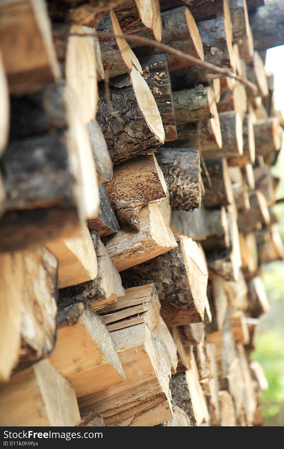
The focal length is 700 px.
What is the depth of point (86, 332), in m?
1.001
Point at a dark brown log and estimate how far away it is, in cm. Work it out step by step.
Position in the image: (132, 118)
Endpoints: (126, 74), (133, 157)
Size in pixels = sqrt((133 - 126)**2 + (157 - 74)**2) = 83 px
Real size ~ 13.5 cm
Distance = focal length * real size / size in pixels = 700 * 13.5 / 83 = 113.9 cm
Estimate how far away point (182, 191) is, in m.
1.378
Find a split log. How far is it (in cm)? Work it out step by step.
Position in the image: (92, 356)
Endpoints: (72, 305), (95, 401)
Size in pixels = sqrt((95 - 72)**2 + (401 - 305)**2) = 99 px
Real size ~ 14.3 cm
Distance = focal length * real size / size in pixels = 700 * 14.3 / 99 = 101.1 cm
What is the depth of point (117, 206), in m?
1.195
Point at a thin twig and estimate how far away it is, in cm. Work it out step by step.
Position in the image: (172, 51)
Endpoints: (70, 33), (257, 88)
Size in pixels = sqrt((257 - 70)**2 + (88 - 33)**2) = 195 px
Real size ~ 26.8 cm
Distance = focal length * real size / size in pixels = 700 * 26.8 / 195 = 96.2 cm
